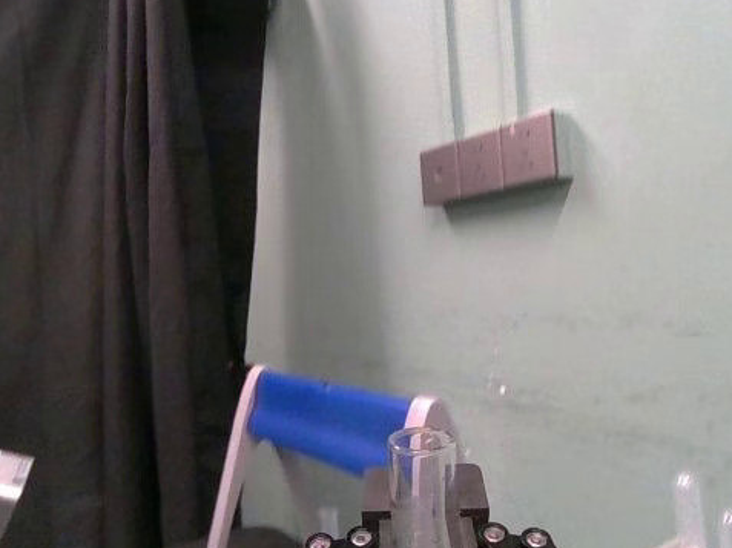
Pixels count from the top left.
Input: Is the surface at (548, 321) nearer to the camera than the surface at (212, 534), or the other way round? Answer in JSON.
Output: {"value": "surface at (212, 534)"}
Input: The surface at (214, 240) further away than the surface at (276, 518)? Answer in JSON.
Output: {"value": false}
Input: distance from the surface at (212, 534) to the surface at (181, 62), in cm? Answer in JSON.
Output: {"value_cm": 80.0}
Input: depth of the surface at (122, 501)
[cm] Answer in JSON.
Output: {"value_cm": 108.5}
Input: the camera and the surface at (428, 29) more than 240cm apart? Answer in JSON.
Output: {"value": false}
